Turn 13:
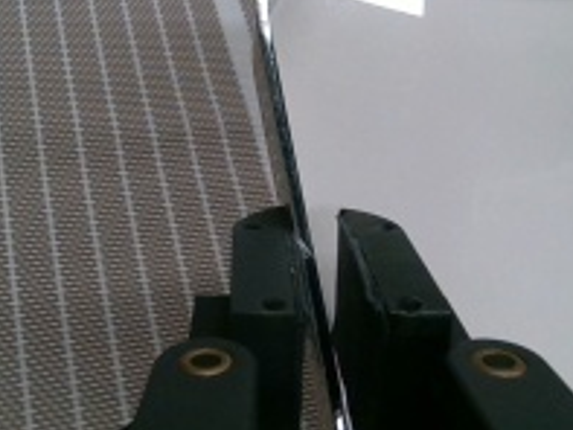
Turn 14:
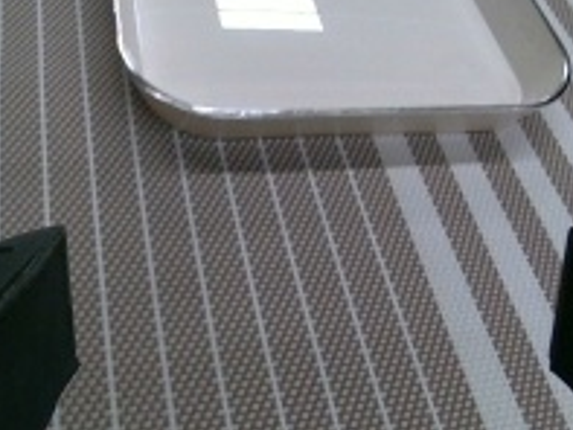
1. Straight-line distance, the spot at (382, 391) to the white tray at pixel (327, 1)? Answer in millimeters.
150
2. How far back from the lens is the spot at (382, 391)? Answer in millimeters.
158
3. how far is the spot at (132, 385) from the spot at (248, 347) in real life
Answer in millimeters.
30
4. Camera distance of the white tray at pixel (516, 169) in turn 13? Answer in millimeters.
167
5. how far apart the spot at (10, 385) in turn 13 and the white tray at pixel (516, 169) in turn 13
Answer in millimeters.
148
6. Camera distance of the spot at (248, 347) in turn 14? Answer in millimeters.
158
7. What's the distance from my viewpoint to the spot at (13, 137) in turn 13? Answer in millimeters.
204
